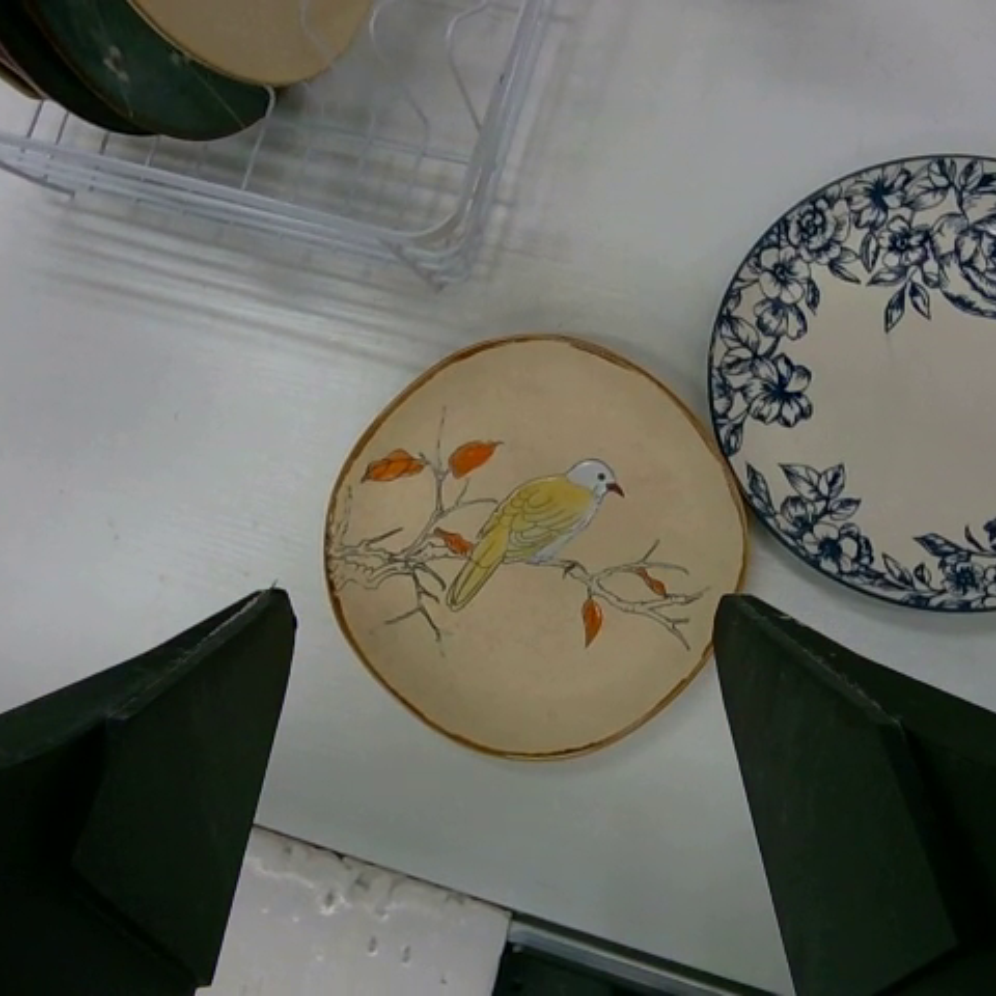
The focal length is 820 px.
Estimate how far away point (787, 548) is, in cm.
37.8
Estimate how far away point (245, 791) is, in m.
0.12
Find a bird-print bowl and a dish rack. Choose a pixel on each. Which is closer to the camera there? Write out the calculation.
Bird-print bowl: pixel (536, 519), depth ≈ 40.4 cm
Dish rack: pixel (374, 160), depth ≈ 44.9 cm
Comparison: 40.4 < 44.9
Closer: bird-print bowl
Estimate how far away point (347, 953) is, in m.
0.40
